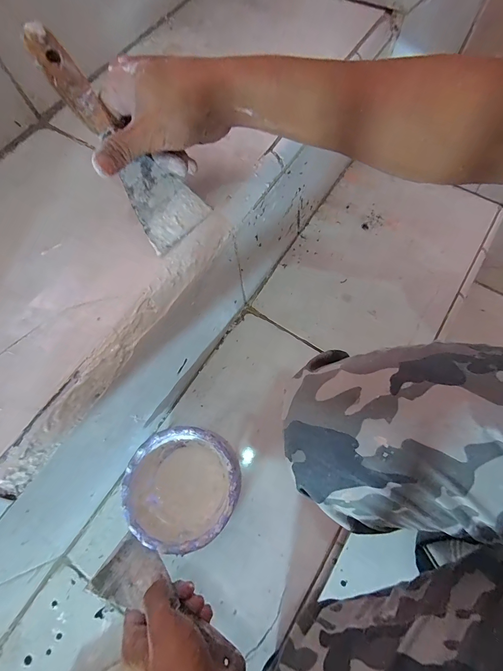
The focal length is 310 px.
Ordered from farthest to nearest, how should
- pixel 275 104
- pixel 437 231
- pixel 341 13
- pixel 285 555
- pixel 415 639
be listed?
pixel 437 231 → pixel 341 13 → pixel 285 555 → pixel 415 639 → pixel 275 104

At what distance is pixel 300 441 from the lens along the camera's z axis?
0.25m

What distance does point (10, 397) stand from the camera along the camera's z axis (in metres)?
0.25

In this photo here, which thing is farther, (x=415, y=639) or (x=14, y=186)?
(x=14, y=186)

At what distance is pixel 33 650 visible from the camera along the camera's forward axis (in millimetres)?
345

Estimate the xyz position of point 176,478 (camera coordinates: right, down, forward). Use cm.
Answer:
(-9.6, 18.4, 39.6)

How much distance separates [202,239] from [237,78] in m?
0.13

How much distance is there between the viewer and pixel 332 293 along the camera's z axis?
496 millimetres

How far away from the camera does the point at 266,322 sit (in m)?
0.48

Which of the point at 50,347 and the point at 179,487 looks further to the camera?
the point at 179,487

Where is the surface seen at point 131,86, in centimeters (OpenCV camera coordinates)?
(-9.3, -19.3, 23.9)

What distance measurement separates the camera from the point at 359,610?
31.1 centimetres

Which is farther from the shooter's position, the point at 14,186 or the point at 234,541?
the point at 234,541

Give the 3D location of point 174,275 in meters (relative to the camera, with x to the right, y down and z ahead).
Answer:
(-0.074, -0.057, 0.297)

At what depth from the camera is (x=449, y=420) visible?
0.23 m

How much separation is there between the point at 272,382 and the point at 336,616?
0.26 meters

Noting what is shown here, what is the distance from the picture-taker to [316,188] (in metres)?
0.52

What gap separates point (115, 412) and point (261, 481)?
0.20 meters

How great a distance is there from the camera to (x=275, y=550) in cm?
37.6

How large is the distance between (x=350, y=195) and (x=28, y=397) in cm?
55.0

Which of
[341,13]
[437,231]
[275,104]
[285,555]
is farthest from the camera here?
[437,231]

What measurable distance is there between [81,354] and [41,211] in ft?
0.57

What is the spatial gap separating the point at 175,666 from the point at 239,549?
0.14 m
